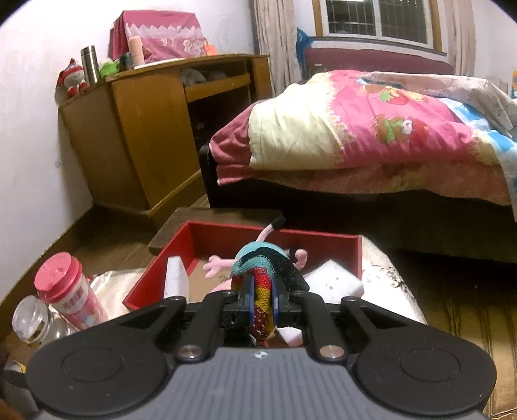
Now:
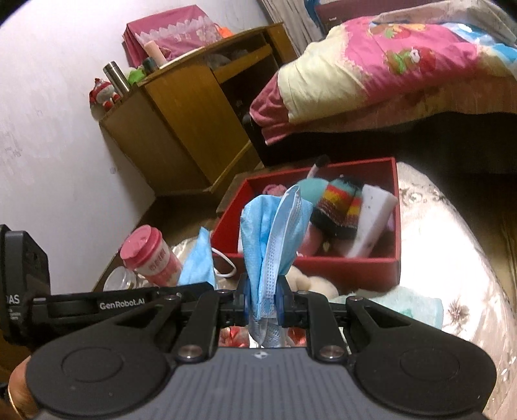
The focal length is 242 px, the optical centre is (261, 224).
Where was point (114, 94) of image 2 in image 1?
[82, 81]
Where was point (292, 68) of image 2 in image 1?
[269, 107]
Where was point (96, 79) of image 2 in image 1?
[71, 60]
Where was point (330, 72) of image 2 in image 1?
[310, 123]
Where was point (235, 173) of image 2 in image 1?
[178, 204]
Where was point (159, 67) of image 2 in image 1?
[134, 67]
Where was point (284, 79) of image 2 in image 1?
[256, 117]
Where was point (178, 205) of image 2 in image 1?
[112, 219]
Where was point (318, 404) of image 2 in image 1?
on the gripper
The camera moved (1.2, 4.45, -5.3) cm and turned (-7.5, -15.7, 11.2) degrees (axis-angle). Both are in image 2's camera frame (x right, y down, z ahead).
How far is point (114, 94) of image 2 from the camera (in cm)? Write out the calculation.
Same point in image 1: (82, 81)
Lens distortion: too large to triangulate
Depth by eye ≈ 84.8 cm
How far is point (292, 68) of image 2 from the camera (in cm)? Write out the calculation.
Same point in image 1: (269, 107)
Lens distortion: too large to triangulate
Depth by eye ≈ 46.8 cm
